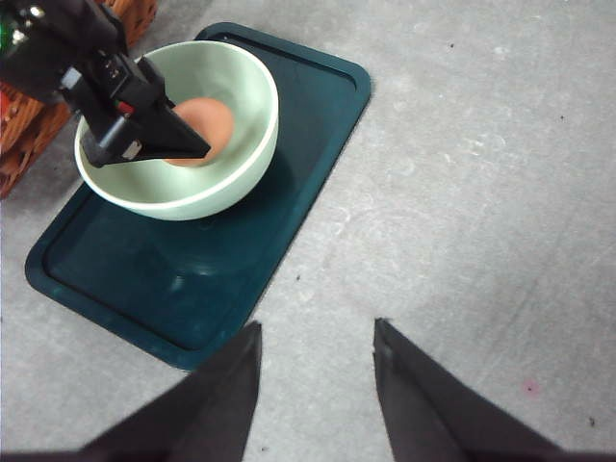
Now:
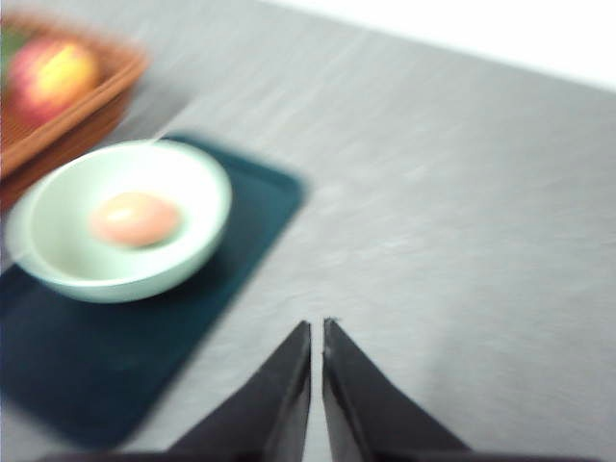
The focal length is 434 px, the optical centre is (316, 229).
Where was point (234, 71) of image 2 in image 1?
out of view
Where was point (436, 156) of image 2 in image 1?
[527, 30]
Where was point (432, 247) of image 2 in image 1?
[520, 150]
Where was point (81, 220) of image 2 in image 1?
hidden
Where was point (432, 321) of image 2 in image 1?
[518, 237]
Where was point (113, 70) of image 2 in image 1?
out of view
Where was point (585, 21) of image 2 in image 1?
out of view
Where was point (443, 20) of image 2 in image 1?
out of view
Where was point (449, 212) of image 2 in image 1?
[541, 104]
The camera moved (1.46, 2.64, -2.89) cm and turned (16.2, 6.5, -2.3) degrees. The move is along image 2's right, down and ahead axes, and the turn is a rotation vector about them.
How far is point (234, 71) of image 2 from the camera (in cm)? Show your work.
Same point in image 1: out of view, so can't triangulate
Depth ~ 52.9 cm
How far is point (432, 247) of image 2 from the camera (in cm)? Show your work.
Same point in image 1: (520, 150)
Lens distortion: small
Corrected for the turn = (520, 150) rotated by (-16.2, -6.5, 2.3) degrees = (462, 281)
Disparity in y = 281 - 247 = 34 px
Pixels from centre = 281 - 229 = 52 px
Depth = (focal length * move down - pixels from centre * move ahead) / disparity = (434 * 2.64 - 52 * (-2.89)) / 34 = (1145.76 - (-150.28)) / 34 = 1296.04 / 34 = 38.1 cm
